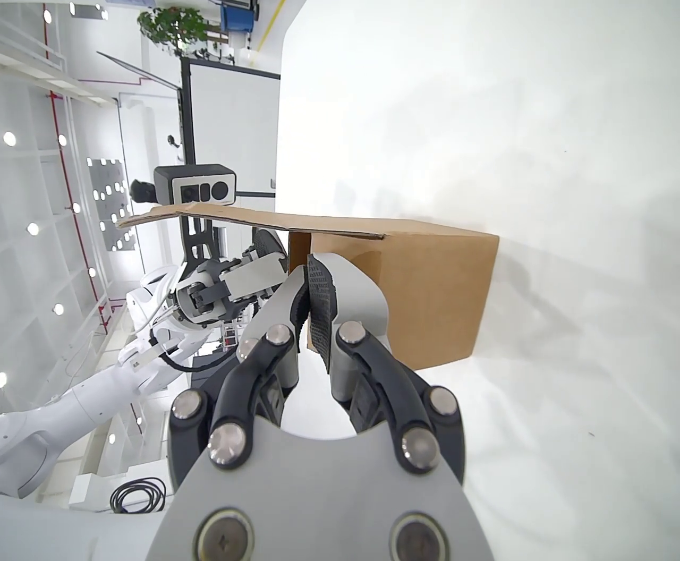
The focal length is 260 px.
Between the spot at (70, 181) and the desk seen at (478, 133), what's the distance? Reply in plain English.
The distance from the spot at (70, 181) to the desk seen at (478, 133) is 7.01 m.
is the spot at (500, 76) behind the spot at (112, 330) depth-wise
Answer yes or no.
No
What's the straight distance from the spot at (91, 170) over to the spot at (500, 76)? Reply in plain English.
The real-world distance between the spot at (91, 170) and the spot at (500, 76) is approximately 7.01 m.
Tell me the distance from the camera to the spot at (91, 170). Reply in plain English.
The depth of the spot at (91, 170) is 4.83 m.
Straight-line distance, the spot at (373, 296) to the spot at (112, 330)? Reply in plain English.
distance from the spot at (373, 296) to the spot at (112, 330) is roughly 7.06 m
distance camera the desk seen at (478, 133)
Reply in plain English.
From the lens, the desk seen at (478, 133) is about 0.14 m away.
